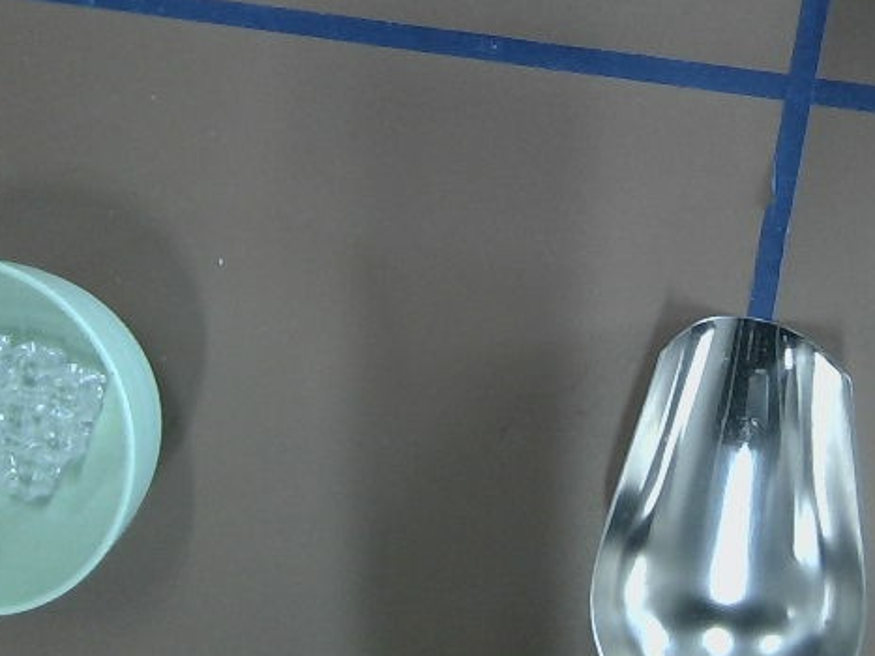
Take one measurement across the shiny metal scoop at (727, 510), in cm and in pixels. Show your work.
Real size: about 9.3 cm
Edges: (608, 510), (859, 510)
Size in the image = 859 - 608 = 251 px
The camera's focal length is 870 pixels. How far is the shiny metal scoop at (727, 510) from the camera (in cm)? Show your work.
Depth = focal length * real size / size in the image = 870 * 9.3 / 251 = 32.2 cm
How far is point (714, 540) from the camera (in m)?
0.317
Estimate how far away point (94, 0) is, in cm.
35.8
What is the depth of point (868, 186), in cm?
33.1
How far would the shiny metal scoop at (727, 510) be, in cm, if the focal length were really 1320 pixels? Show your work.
Depth = focal length * real size / size in the image = 1320 * 9.3 / 251 = 48.9 cm
